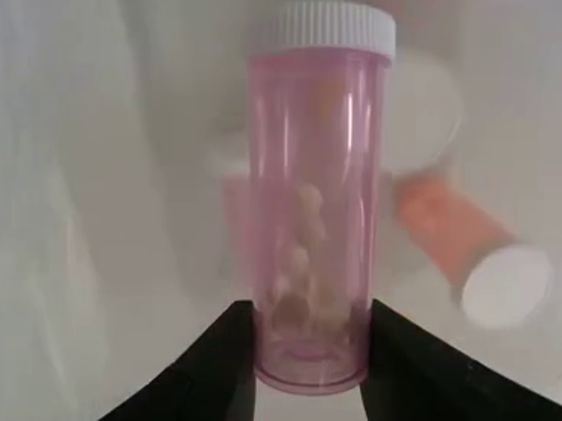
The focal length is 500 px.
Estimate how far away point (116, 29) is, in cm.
15.7
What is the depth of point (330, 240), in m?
0.09
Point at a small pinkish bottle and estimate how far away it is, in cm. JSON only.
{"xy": [322, 55], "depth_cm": 8.0}
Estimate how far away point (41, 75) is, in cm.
16.0
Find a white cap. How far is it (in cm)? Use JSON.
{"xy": [505, 291], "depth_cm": 13.6}
